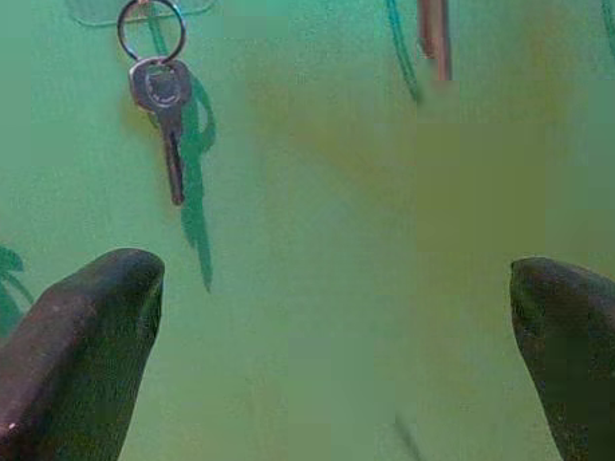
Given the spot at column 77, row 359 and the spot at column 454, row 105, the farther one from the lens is the spot at column 454, row 105.
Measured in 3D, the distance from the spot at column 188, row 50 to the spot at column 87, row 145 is 0.049 m.
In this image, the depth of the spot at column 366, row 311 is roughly 0.245 m.
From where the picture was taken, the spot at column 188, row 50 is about 0.191 m away.
